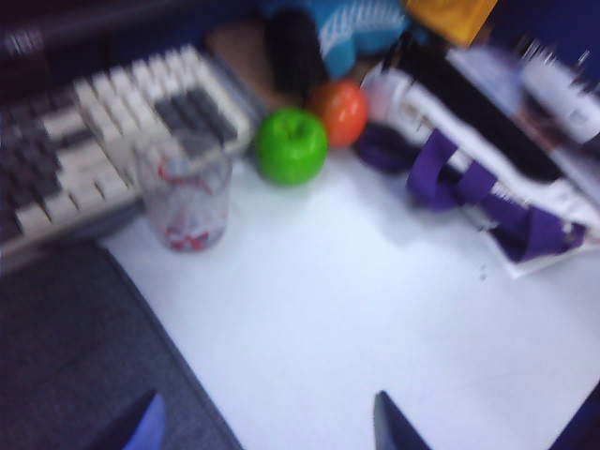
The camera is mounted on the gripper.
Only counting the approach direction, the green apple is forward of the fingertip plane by 0.366 m.
